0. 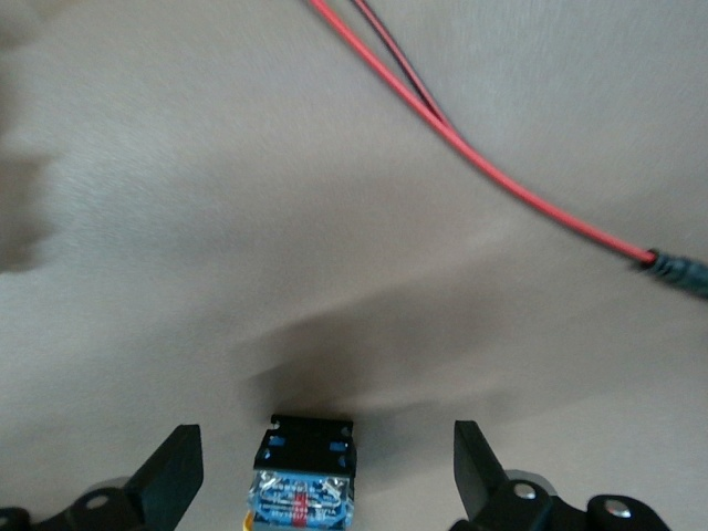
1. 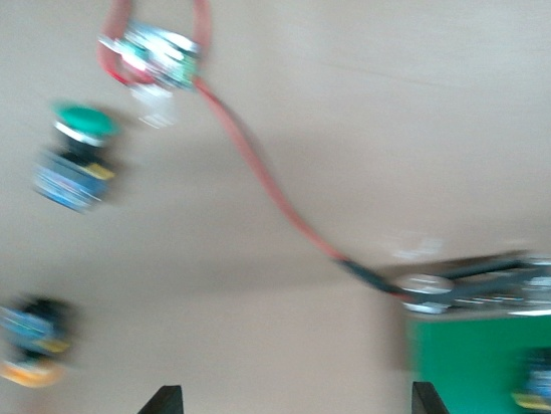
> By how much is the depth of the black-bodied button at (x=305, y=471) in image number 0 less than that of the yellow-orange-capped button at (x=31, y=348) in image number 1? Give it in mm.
229 millimetres
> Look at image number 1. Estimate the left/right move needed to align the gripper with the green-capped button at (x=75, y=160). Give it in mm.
189 millimetres to the left
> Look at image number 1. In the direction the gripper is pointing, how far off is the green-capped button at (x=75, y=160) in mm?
~155 millimetres
